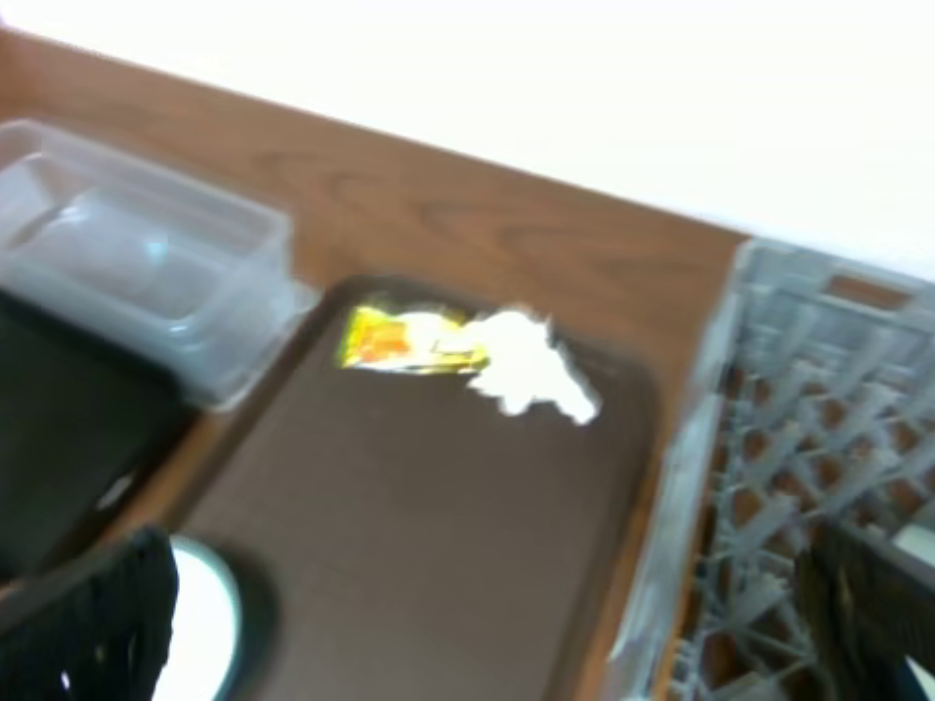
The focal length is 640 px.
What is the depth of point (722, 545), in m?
0.438
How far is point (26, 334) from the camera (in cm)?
56.3
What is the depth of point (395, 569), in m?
0.438
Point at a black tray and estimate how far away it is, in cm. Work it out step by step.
Location: (425, 510)
Endpoints: (234, 457), (609, 578)
Size in pixels = sqrt((609 - 234)^2 + (578 - 457)^2) = 394 px
True size ≈ 29.0 cm
Distance = focal length * true size / size in pixels = 640 * 29.0 / 394 = 47.1 cm
